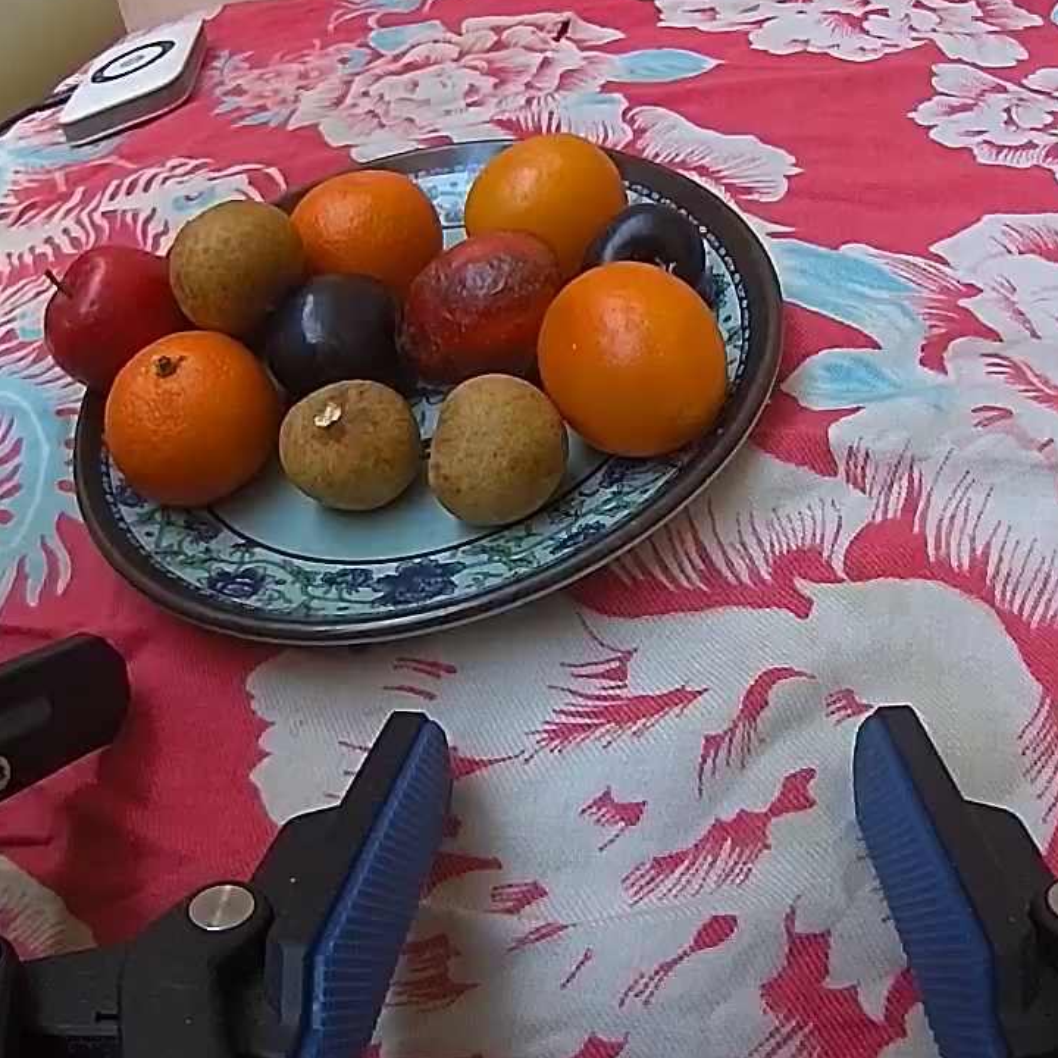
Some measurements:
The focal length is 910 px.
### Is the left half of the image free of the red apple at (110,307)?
no

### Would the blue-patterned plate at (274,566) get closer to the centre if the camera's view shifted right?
no

